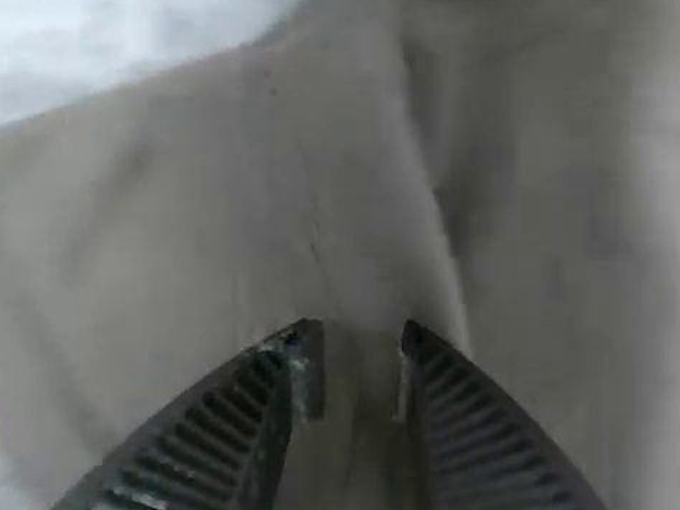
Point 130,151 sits 0.13 m from the camera.
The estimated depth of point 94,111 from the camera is 0.13 m.
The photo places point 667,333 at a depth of 0.14 m.
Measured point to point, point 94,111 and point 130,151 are 0.01 m apart.
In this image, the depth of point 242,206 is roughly 0.14 m.
